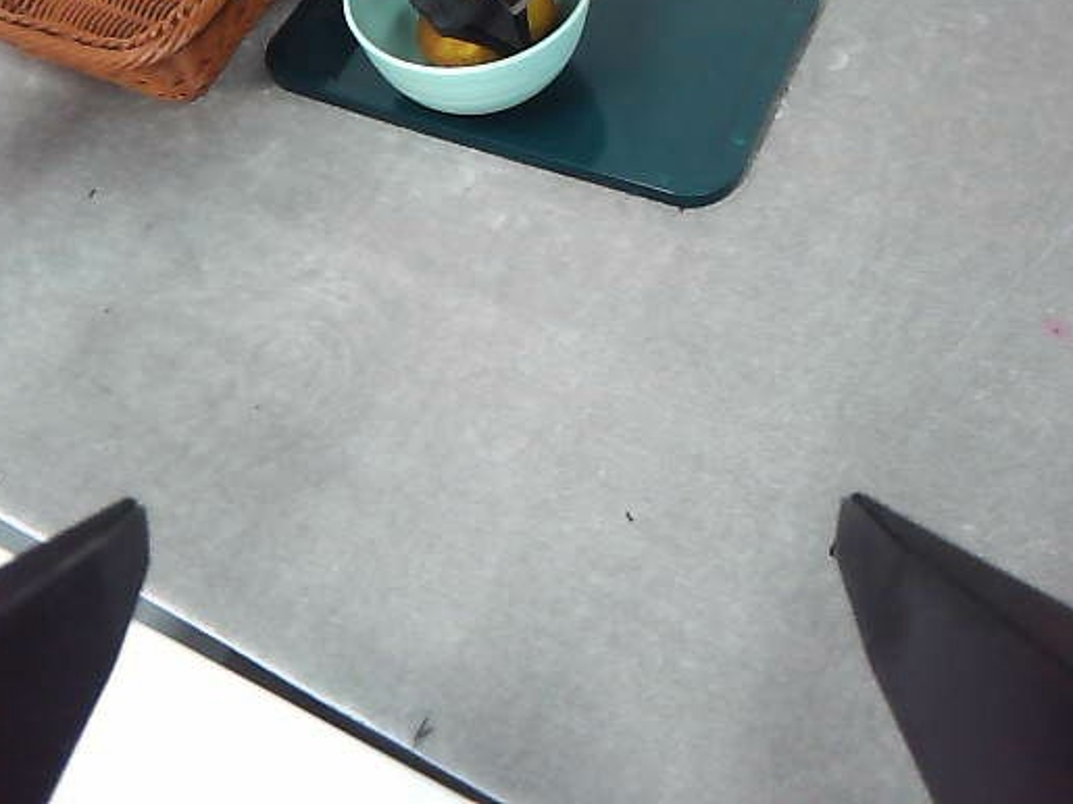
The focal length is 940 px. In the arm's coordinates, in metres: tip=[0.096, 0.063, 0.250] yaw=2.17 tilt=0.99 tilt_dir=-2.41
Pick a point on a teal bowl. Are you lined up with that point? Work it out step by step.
Teal bowl: pixel (432, 78)
Going straight down, the gripper lands at: (624, 786)
Offset right in the picture: about -0.059 m
Offset up in the picture: about 0.277 m
Picture right, in the arm's axes = (cos(yaw), sin(yaw)) = (cos(2.17), sin(2.17)) = (-0.564, 0.826)
Picture up, in the arm's axes = (-sin(yaw), cos(yaw)) = (-0.826, -0.564)
Move = offset right * picture right + offset up * picture up = -0.059 * (-0.564, 0.826) + 0.277 * (-0.826, -0.564) = (-0.196, -0.205) m
Goal = tip + move = (0.096, 0.063) + (-0.196, -0.205) = (-0.100, -0.142) m
Length of the move = sqrt((-0.196)^2 + (-0.205)^2) = 0.284 m
Lined up (within 0.02 m)? 0.284 >= 0.02, so no
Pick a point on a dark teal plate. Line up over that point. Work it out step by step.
Dark teal plate: pixel (686, 78)
Going straight down, the gripper lands at: (624, 786)
Offset right in the picture: about 0.057 m
Offset up in the picture: about 0.314 m
Picture right, in the arm's axes = (cos(yaw), sin(yaw)) = (cos(2.17), sin(2.17)) = (-0.564, 0.826)
Picture up, in the arm's axes = (-sin(yaw), cos(yaw)) = (-0.826, -0.564)
Move = offset right * picture right + offset up * picture up = 0.057 * (-0.564, 0.826) + 0.314 * (-0.826, -0.564) = (-0.292, -0.130) m
Goal = tip + move = (0.096, 0.063) + (-0.292, -0.130) = (-0.196, -0.067) m
Length of the move = sqrt((-0.292)^2 + (-0.130)^2) = 0.320 m
Lined up already (within 0.02 m)? 0.320 >= 0.02, so no
